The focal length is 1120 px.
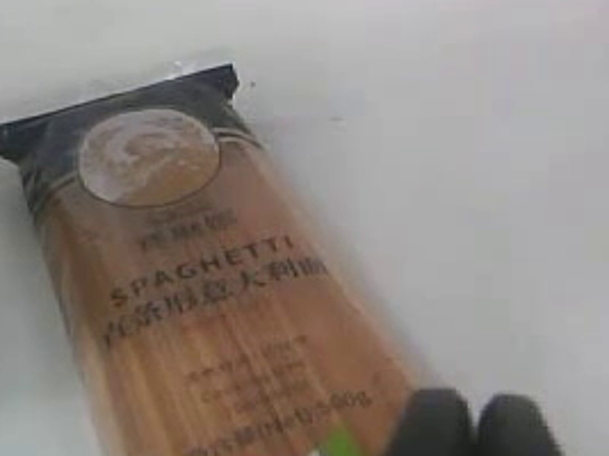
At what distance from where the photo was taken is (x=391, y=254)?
41.3 centimetres

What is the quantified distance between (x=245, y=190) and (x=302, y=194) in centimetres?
4.5

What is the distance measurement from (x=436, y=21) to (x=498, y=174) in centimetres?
13.9

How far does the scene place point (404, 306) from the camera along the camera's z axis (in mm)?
389

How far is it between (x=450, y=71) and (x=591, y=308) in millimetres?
176

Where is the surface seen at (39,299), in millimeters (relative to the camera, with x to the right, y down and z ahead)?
(-93, 25, 423)

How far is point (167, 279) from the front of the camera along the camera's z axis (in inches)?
14.66

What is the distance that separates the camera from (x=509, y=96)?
488 millimetres

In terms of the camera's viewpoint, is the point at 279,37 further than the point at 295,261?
Yes

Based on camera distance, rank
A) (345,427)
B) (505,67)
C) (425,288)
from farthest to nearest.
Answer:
(505,67)
(425,288)
(345,427)

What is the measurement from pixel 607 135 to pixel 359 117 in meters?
0.11

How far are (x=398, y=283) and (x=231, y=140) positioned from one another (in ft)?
0.30

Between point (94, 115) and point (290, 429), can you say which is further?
point (94, 115)

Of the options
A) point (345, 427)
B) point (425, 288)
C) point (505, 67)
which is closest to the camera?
point (345, 427)

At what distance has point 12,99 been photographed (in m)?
0.55

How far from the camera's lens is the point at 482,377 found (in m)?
0.35

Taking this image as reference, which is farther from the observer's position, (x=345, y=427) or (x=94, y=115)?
(x=94, y=115)

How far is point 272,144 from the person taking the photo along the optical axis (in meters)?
0.48

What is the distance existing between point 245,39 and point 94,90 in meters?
0.10

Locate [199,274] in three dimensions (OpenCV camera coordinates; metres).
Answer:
(-0.033, 0.015, 0.371)

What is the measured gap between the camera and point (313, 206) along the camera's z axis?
1.458 feet

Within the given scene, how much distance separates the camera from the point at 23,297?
0.43 metres

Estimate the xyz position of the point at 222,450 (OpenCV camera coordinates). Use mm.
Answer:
(-21, 60, 313)
